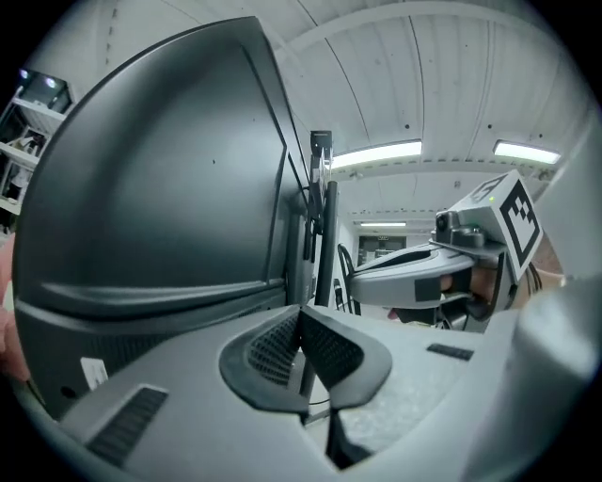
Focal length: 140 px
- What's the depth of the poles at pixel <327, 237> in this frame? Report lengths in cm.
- 49.4 cm
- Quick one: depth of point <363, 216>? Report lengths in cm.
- 418.7 cm
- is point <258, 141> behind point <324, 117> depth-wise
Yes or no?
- no
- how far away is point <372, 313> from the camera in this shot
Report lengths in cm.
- 364.9 cm
